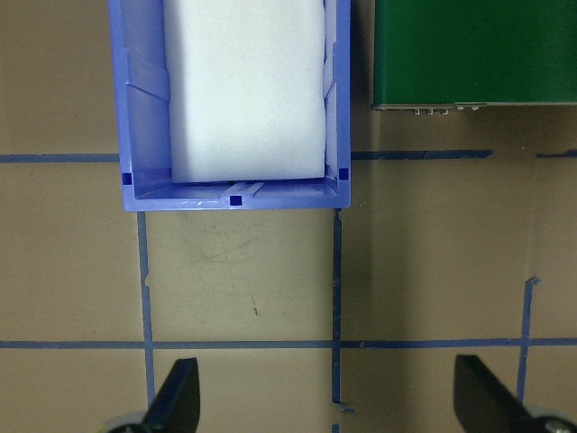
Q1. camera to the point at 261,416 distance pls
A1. 0.547 meters.

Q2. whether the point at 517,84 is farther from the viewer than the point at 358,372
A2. No.

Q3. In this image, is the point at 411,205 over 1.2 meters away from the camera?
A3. No.

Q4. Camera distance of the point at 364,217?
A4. 0.502 meters.

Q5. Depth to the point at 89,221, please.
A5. 0.512 meters.

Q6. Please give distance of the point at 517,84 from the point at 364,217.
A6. 0.209 meters.

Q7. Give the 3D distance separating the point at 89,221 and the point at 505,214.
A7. 0.503 meters.

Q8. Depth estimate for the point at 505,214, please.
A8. 0.497 meters.

